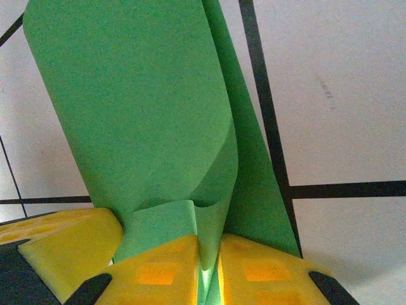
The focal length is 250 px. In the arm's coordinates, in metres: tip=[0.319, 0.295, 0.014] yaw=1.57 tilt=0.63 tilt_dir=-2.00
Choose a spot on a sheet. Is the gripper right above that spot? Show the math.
Sheet: at (140, 108)
Going straight down, the gripper lands at: (208, 247)
Gap right in the picture ≈ -0.029 m
Gap up in the picture ≈ 0.051 m
Picture right, in the arm's axes = (cos(yaw), sin(yaw)) = (cos(1.57), sin(1.57)) = (0.001, 1.000)
Picture up, in the arm's axes = (-sin(yaw), cos(yaw)) = (-1.000, 0.001)
Move = gap right × picture right + gap up × picture up = -0.029 × (0.001, 1.000) + 0.051 × (-1.000, 0.001) = (-0.051, -0.029) m
Goal = tip + move = (0.319, 0.295) + (-0.051, -0.029) = (0.268, 0.266) m
Length of the move = √((-0.051)² + (-0.029)²) = 0.059 m
Lined up (within 0.02 m)? 0.059 ≥ 0.02, so no
